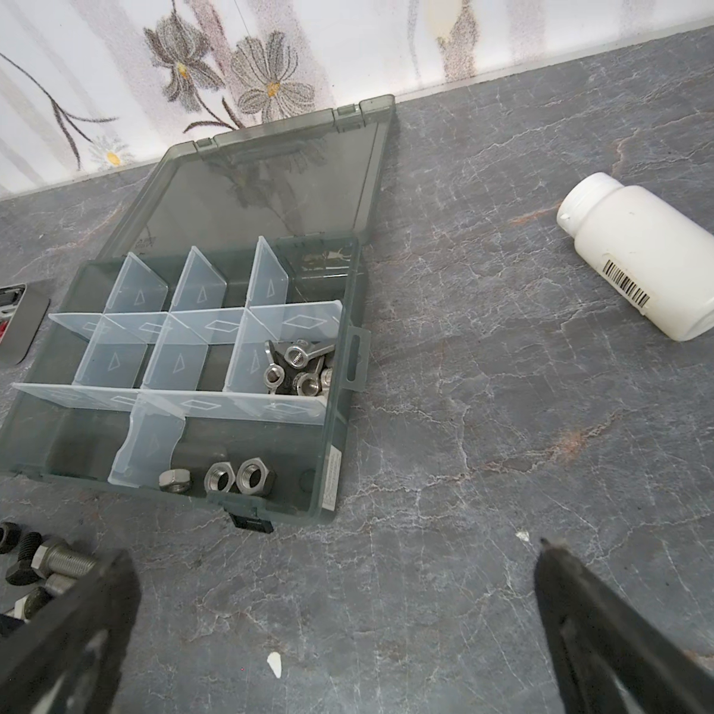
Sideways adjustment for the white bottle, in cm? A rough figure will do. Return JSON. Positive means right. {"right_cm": 18}
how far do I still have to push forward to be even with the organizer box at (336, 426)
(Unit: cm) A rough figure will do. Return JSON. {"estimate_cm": 15}
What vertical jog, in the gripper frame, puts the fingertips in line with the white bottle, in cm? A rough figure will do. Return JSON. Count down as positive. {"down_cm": -3}
